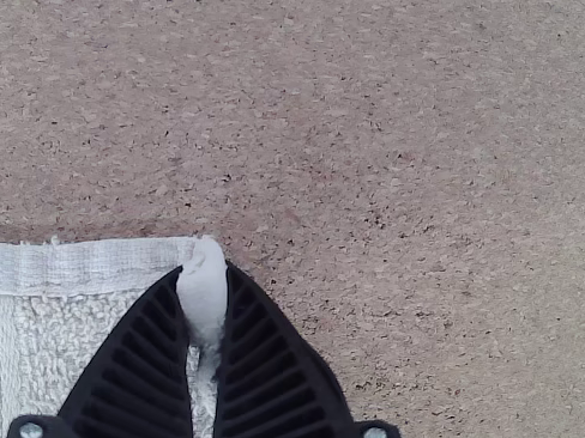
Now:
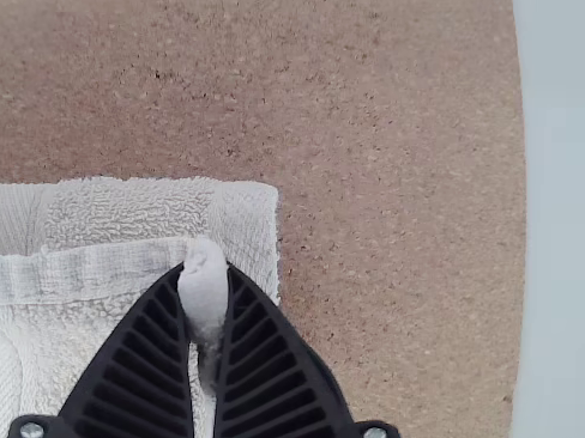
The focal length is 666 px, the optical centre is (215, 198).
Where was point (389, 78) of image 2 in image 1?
[479, 352]
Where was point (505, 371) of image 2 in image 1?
out of view
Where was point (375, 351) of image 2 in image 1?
out of view
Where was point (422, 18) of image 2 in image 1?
[530, 227]
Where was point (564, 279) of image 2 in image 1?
out of view
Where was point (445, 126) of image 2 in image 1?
[551, 401]
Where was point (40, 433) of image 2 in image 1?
on the gripper
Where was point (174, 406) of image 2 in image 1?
on the gripper
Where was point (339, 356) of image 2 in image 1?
out of view
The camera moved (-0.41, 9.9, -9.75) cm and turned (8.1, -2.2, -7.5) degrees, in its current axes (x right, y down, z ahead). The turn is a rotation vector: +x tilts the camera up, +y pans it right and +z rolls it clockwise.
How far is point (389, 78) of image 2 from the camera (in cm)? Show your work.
Match in image 1: (479, 352)
Lens distortion: too large to triangulate
Depth ≈ 21.7 cm
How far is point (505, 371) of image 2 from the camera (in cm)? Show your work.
Match in image 1: out of view, so can't triangulate
Depth ≈ 19.8 cm
